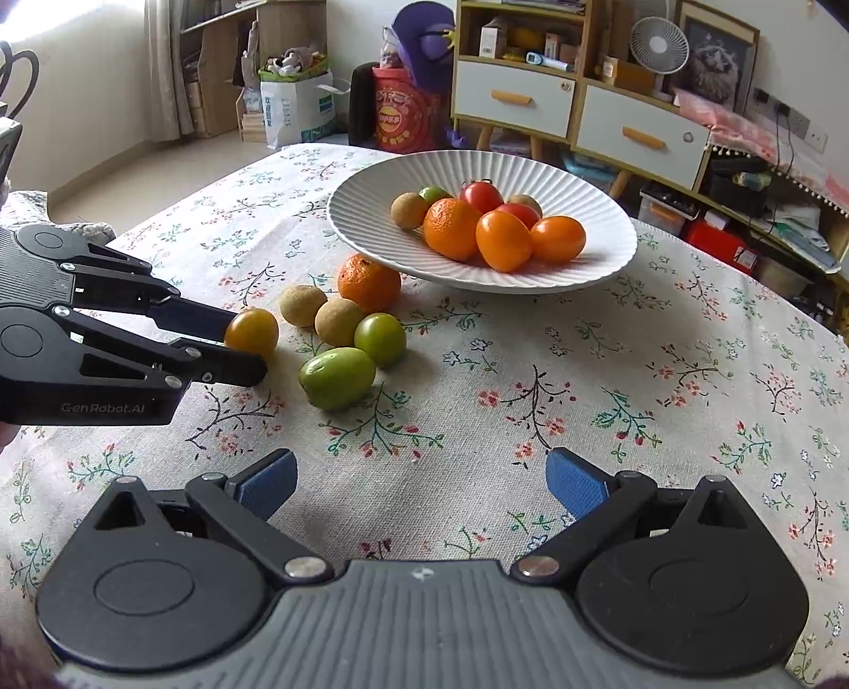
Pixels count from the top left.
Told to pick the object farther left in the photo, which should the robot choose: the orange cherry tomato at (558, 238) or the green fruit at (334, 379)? The green fruit.
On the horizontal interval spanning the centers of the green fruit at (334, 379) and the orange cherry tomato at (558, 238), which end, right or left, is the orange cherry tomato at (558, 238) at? Right.
